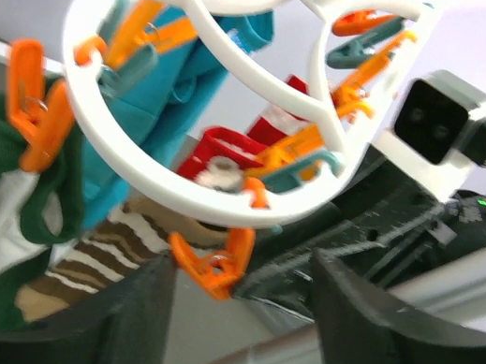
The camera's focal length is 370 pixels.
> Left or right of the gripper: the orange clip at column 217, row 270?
The orange clip at column 217, row 270? left.
